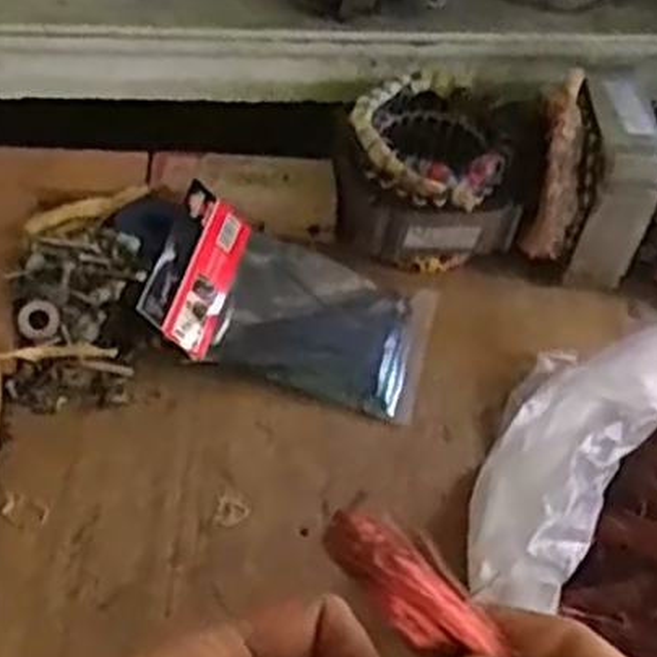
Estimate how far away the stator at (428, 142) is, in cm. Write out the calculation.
Edge pixels: (420, 71), (420, 272)
Physical size ≈ 12.4 cm
Apparent size = 272 - 71 = 201 px
Focal length ≈ 1050 px
Distance = focal length × physical size / apparent size = 1050 × 12.4 / 201 = 64.8 cm
